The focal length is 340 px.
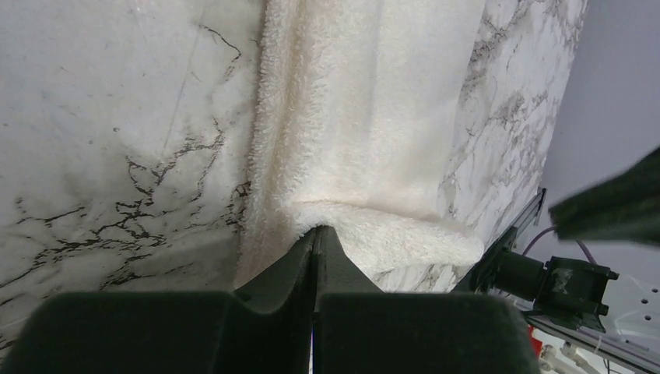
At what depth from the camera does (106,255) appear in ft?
0.311

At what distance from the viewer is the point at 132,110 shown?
0.294 ft

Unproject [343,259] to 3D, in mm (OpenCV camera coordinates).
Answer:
(3, 20, 102)

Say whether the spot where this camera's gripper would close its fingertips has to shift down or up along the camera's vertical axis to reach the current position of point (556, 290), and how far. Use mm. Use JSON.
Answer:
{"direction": "down", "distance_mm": 114}

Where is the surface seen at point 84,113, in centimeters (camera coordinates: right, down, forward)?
(-6.1, -1.9, 8.2)

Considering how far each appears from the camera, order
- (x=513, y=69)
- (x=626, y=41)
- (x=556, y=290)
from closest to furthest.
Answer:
(x=513, y=69) < (x=556, y=290) < (x=626, y=41)

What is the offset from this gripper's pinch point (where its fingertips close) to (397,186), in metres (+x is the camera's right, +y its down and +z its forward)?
(0.043, -0.021, 0.040)

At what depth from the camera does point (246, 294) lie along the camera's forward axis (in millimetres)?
74

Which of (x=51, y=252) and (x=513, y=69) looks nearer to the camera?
(x=51, y=252)

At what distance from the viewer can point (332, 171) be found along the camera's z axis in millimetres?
142

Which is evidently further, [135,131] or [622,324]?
[622,324]

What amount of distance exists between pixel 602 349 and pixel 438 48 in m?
0.806

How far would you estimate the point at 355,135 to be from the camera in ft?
0.478

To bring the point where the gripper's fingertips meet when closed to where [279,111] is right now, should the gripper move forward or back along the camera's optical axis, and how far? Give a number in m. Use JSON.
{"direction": "back", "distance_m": 0.029}

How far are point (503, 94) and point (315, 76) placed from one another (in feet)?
0.947

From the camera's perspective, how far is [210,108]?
106 millimetres

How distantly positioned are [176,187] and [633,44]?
76.4 cm

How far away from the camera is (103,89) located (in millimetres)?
83

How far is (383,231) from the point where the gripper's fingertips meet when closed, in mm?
34

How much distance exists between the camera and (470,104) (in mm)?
275

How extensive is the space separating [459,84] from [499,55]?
11.2 cm

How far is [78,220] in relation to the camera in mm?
87

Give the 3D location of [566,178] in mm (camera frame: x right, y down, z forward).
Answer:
(483, -27, 692)

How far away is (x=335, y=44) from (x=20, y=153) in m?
0.096

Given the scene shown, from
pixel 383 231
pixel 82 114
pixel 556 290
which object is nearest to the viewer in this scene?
pixel 82 114

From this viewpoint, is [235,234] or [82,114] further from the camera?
[235,234]

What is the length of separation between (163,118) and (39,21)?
0.032 meters
